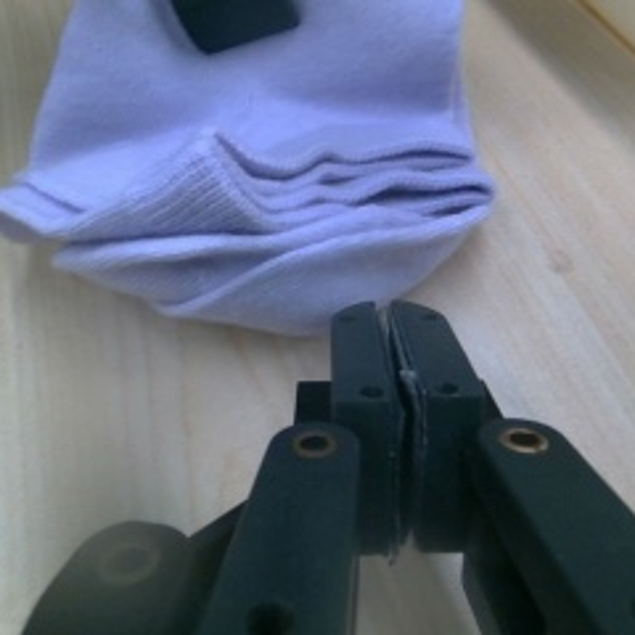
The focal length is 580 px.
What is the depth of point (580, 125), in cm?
15.0
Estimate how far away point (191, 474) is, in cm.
10.7
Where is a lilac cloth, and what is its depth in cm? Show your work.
Location: (252, 183)
Edges: (30, 166), (474, 166)
Apparent span = 474 - 30 = 444 px
Actual span: about 8.7 cm
Depth = focal length * actual span / apparent span = 580 * 8.7 / 444 = 11.4 cm
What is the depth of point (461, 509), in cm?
7.2
